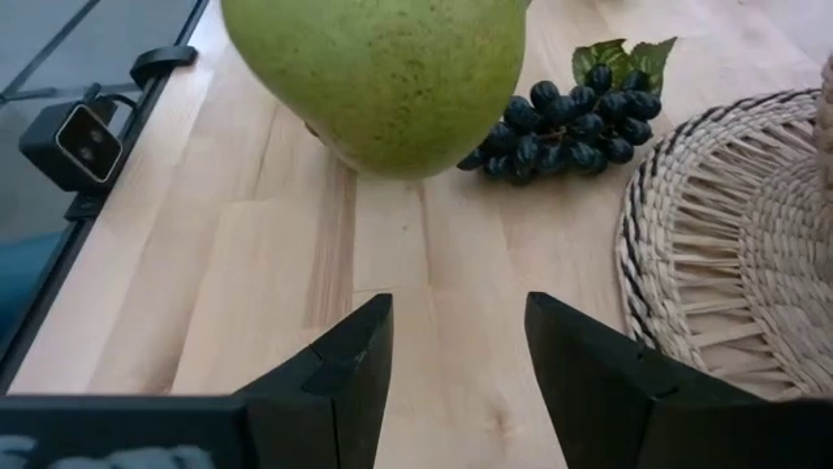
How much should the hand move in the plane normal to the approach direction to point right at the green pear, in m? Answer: Left 0.015 m; up 0.057 m.
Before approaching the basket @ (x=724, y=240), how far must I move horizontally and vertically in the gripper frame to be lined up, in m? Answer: Right 0.164 m; down 0.030 m.
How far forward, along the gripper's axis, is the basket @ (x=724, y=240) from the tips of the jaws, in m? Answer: Approximately 0.127 m.
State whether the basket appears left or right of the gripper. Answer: Right.
